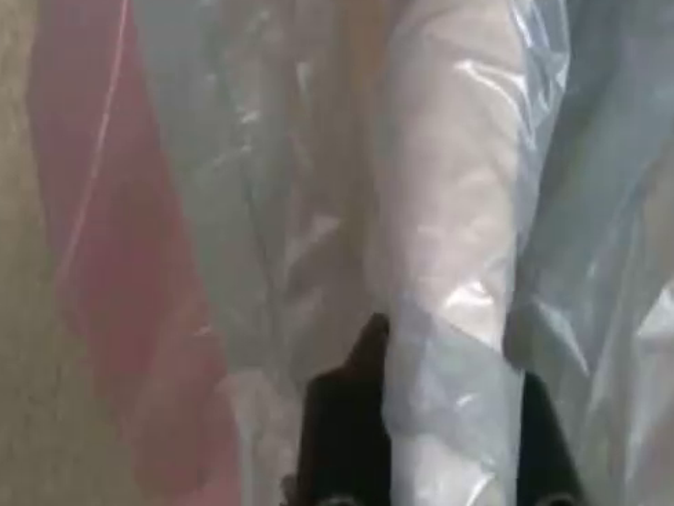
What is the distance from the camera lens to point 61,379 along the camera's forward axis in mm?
320

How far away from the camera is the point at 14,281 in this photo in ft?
1.10

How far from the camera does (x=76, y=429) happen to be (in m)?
0.31

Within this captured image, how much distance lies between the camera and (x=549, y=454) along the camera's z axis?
10.6 cm

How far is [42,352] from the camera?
0.32 meters

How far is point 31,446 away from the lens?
0.31m

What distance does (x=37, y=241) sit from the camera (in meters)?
0.34

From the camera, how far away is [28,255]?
1.112 ft
